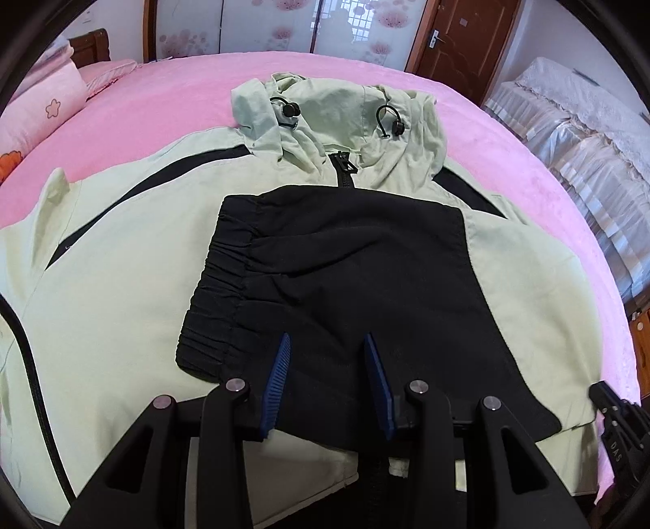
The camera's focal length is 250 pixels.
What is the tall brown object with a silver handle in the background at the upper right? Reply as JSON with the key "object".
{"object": "door"}
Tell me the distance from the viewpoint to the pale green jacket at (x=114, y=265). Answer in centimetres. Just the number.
11.3
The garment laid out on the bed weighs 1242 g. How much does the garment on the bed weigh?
1242 g
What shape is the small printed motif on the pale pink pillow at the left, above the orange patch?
A star
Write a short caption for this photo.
Robot gripper over a jacket on a bed
